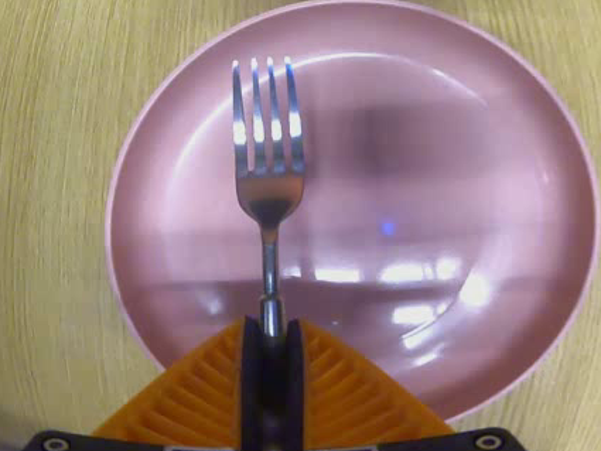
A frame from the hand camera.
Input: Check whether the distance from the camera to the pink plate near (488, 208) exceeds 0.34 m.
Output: No
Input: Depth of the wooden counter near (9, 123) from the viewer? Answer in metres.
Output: 0.232
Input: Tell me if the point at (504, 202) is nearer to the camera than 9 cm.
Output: No
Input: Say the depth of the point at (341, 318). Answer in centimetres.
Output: 20.2
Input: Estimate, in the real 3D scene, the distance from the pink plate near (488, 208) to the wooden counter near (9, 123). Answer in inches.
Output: 10.5
